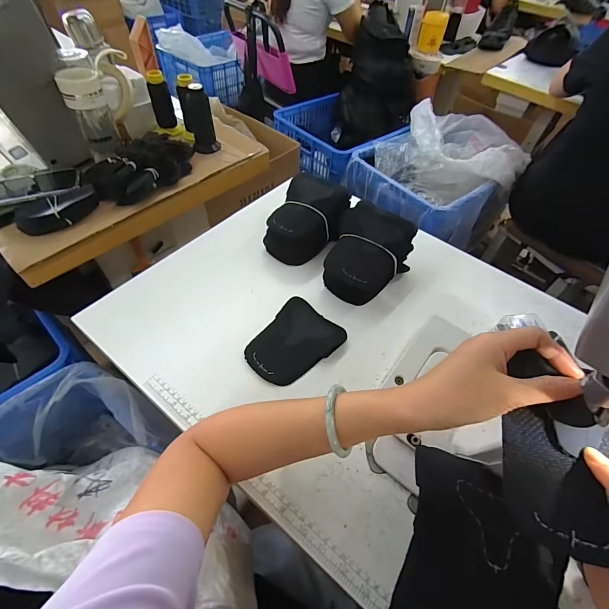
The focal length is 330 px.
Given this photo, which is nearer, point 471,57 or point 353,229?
point 353,229

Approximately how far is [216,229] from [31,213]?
0.293 m

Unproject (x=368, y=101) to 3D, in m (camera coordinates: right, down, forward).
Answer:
(0.259, -0.819, 1.347)

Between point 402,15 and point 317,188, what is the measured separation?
4.323 ft

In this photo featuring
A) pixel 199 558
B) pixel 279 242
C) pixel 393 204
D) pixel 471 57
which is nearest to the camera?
pixel 199 558

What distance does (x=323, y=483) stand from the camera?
0.377 meters

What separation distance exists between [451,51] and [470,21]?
0.269 metres

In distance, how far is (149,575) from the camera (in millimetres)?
199

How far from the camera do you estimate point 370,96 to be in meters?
1.329

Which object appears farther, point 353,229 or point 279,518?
point 353,229

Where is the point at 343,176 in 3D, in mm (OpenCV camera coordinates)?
(144, -462, 1206)

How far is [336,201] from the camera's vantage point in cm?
56.0

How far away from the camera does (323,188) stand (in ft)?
1.861

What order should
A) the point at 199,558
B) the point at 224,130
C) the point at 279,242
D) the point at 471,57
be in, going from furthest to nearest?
the point at 471,57 > the point at 224,130 > the point at 279,242 > the point at 199,558

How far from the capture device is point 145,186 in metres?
0.622

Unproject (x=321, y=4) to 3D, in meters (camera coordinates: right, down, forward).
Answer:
(0.064, -1.109, 1.239)

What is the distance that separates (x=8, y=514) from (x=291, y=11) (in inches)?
63.98

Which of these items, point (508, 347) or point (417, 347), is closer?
point (508, 347)

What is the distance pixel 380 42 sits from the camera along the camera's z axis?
1.217m

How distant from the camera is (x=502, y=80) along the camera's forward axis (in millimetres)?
1162

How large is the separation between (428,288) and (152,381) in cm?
45.3

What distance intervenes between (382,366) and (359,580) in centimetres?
23.9

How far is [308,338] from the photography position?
1.588 feet
